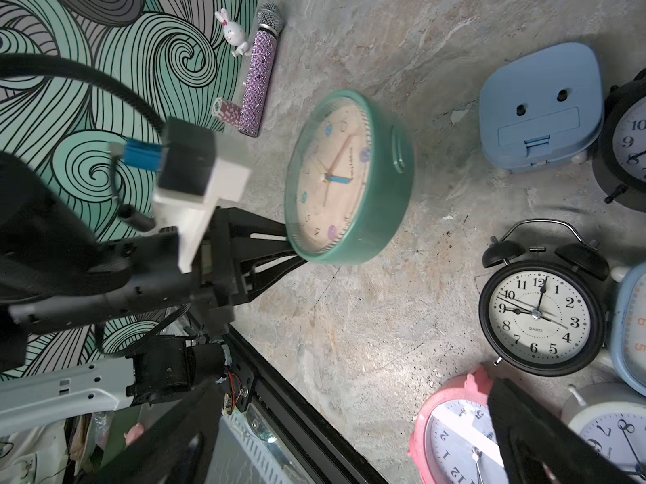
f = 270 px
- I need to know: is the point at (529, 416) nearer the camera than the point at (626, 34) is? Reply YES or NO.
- YES
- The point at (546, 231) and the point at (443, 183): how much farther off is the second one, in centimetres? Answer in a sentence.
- With the point at (546, 231) set to zero depth, the point at (443, 183) sits at 6.9 cm.
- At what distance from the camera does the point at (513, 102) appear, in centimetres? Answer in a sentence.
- The point at (513, 102) appears at a camera distance of 22.9 cm.
